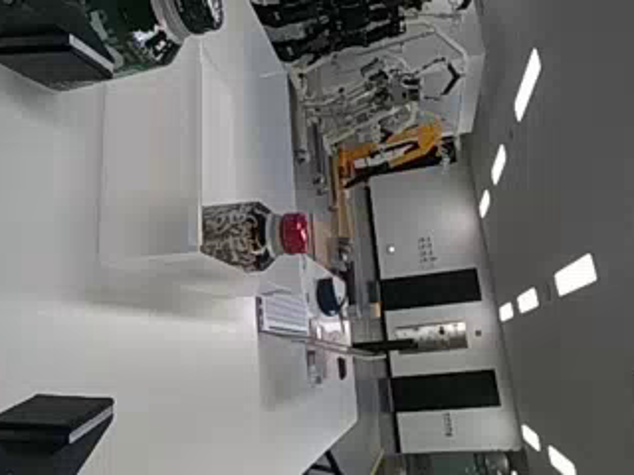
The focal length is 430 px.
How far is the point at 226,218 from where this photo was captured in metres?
0.377

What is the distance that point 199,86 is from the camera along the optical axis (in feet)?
1.106

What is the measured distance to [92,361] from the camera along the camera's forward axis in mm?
311

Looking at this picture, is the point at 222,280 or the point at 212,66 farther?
the point at 212,66

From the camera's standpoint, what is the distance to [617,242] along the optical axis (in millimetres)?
3595

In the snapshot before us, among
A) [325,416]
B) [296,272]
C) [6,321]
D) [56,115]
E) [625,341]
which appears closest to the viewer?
[6,321]

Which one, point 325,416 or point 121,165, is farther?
point 325,416

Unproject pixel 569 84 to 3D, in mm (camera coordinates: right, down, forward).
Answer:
(2441, -1486, 4095)

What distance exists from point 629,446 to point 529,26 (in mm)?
4397

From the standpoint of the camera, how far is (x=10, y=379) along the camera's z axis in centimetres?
24.7

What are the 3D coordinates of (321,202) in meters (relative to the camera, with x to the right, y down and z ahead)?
(0.060, -0.411, 5.106)

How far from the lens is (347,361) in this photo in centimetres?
176.4

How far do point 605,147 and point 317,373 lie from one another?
359.6 cm

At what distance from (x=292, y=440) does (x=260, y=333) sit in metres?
0.300

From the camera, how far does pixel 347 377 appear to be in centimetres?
173.2

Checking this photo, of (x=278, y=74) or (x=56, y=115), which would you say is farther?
(x=278, y=74)

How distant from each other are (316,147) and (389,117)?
0.939 meters

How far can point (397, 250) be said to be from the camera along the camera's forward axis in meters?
8.094

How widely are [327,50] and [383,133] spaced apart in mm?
2116

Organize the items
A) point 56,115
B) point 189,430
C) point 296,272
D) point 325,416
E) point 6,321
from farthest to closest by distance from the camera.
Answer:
point 325,416, point 296,272, point 189,430, point 56,115, point 6,321

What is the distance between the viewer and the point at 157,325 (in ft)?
1.292

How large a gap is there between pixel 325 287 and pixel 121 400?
1.139 m

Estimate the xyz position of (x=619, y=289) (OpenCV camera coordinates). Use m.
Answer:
(2.582, 0.449, 3.622)
